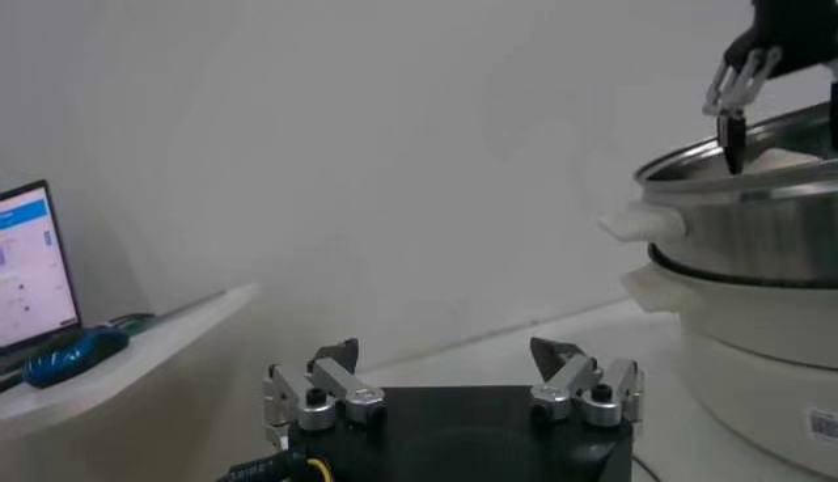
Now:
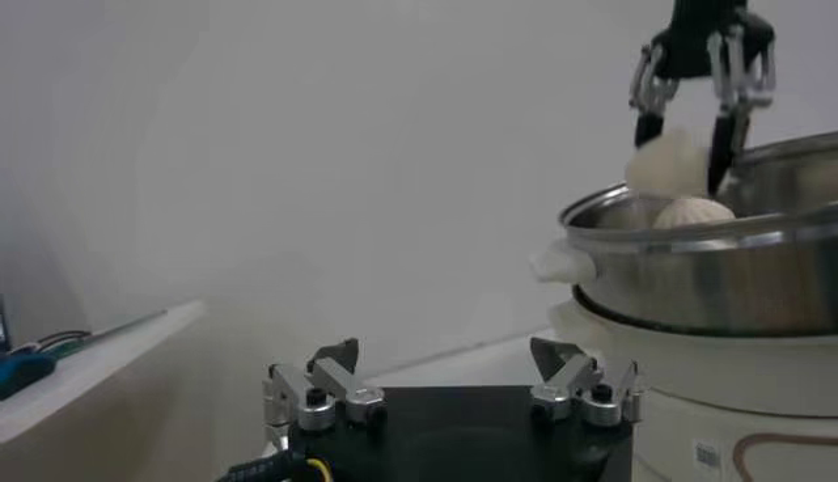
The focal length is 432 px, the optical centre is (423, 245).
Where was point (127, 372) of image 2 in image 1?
[188, 352]
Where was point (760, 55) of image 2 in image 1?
out of view
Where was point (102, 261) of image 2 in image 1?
[161, 244]
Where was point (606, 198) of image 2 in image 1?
[685, 157]
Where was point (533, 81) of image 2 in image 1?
[589, 44]
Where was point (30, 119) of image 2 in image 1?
[92, 109]
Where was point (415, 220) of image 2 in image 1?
[467, 195]
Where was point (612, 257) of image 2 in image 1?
[703, 210]
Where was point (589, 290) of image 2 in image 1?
[672, 250]
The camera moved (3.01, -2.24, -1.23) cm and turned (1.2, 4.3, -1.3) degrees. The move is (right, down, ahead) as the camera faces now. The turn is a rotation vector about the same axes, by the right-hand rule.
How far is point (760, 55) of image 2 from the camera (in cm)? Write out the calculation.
In image 1: out of view, so can't triangulate
Estimated depth ≈ 29.2 cm
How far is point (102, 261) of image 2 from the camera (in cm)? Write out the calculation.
In image 1: (161, 244)
Lens distortion: small
With the camera's turn undone = (161, 244) rotated by (-1.2, -4.3, 1.3) degrees = (114, 247)
Parallax in y = 247 - 261 = -14 px
Pixels from centre = 247 - 245 = 2 px
Depth = (focal length * move down - pixels from centre * move ahead) / parallax = (432 * (-2.24) - 2 * (-1.23)) / (-14) = (-967.68 - (-2.46)) / (-14) = -965.22 / (-14) = 68.9 cm
